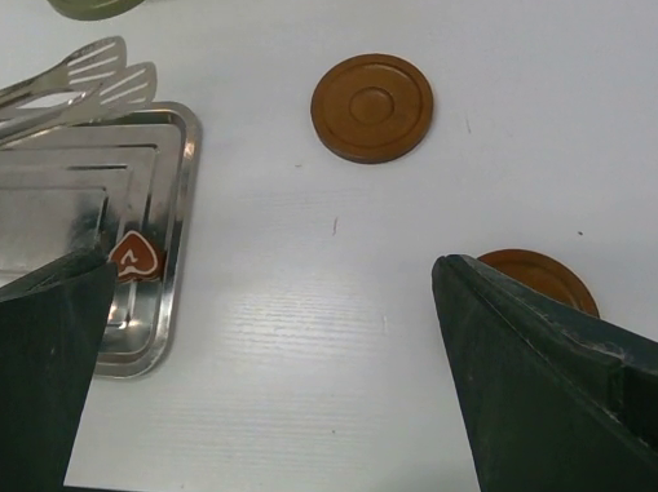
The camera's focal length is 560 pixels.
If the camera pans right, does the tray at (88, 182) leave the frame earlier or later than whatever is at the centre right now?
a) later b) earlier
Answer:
b
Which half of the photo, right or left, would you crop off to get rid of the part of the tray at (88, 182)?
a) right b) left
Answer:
b
